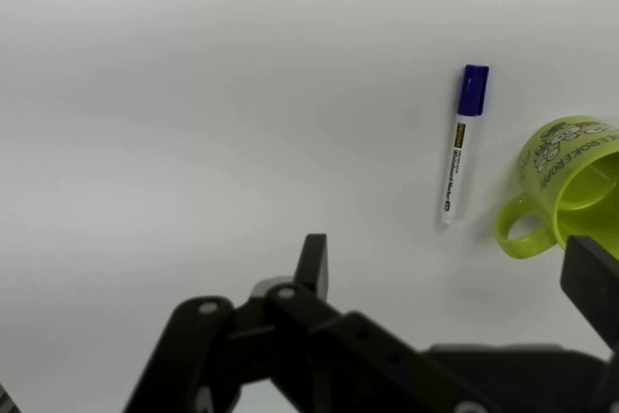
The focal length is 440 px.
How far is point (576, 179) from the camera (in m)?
0.35
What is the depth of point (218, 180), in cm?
39.0
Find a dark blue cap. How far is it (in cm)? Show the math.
Pixel: (476, 72)
Opposite edges: (469, 116), (477, 65)
Size in pixels = √((477 − 469)² + (116 − 65)²) = 52 px
True size ≈ 3.7 cm
Depth = focal length × true size ÷ size in pixels = 440 × 3.7 ÷ 52 = 31.3 cm
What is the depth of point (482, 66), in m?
0.34
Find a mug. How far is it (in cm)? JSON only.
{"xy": [610, 189], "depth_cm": 34.8}
